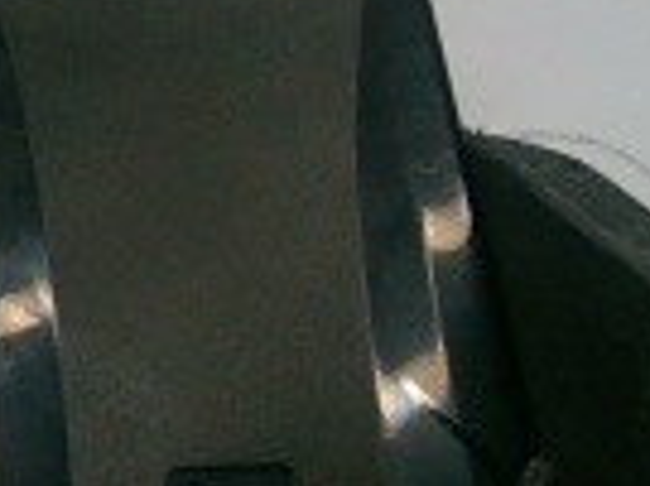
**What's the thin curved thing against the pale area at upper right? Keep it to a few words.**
A thin dark strand, maybe a wire or hair

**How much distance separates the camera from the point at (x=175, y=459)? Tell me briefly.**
About 7.7 cm.

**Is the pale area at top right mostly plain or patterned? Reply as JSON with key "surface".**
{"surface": "plain"}

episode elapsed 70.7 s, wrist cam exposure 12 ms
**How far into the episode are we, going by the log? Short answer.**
70.7 s

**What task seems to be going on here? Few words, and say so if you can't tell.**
Can't tell, view is too close and blurry

